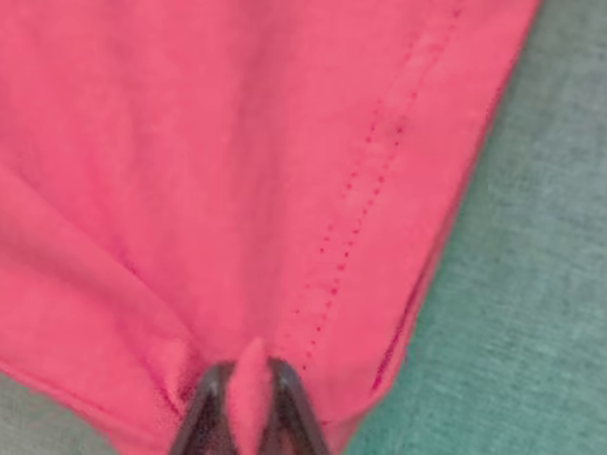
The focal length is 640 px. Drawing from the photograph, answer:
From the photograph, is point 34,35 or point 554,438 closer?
point 554,438

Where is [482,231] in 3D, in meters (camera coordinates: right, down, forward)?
(0.038, 0.001, 0.143)

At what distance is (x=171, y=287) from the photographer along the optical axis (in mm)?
137

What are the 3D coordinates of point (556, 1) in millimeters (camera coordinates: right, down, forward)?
(52, -46, 147)

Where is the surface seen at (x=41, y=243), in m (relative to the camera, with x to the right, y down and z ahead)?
(-0.061, 0.003, 0.146)

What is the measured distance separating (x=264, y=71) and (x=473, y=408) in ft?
0.28

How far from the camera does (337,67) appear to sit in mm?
143

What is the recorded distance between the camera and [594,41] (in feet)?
0.47

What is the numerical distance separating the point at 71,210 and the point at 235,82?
0.161 feet

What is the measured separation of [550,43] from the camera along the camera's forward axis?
0.15 metres

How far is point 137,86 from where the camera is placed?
0.491ft

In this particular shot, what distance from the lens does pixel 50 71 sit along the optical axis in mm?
157

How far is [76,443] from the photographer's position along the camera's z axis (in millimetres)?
161

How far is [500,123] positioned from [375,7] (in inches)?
1.41

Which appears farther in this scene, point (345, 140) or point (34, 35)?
point (34, 35)

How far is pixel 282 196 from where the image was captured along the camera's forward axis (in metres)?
0.13

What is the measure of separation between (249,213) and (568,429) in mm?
80

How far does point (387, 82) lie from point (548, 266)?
51mm

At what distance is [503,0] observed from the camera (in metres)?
0.14

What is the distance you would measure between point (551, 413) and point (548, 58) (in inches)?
2.92
